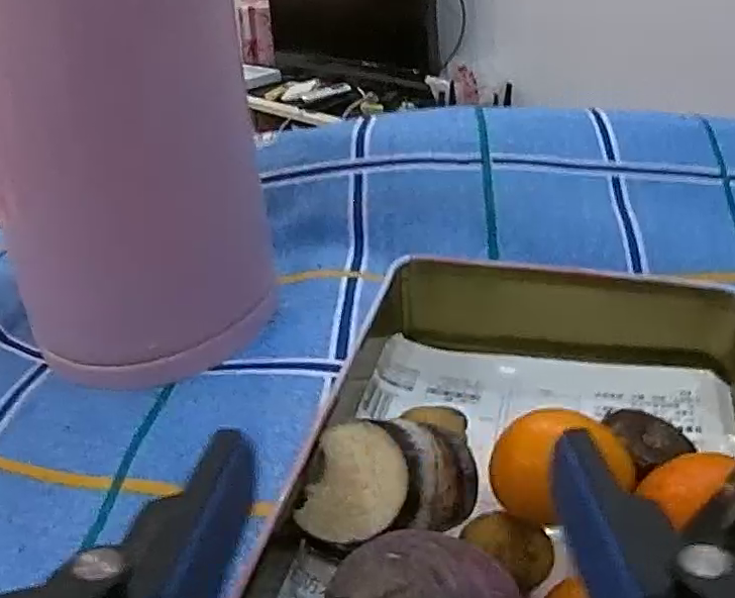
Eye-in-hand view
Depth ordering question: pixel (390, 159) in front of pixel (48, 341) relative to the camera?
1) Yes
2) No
2

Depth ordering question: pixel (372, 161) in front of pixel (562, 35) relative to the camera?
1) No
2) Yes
2

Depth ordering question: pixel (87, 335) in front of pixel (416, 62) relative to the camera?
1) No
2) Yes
2

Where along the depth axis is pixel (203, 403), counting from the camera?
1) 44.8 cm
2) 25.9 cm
2

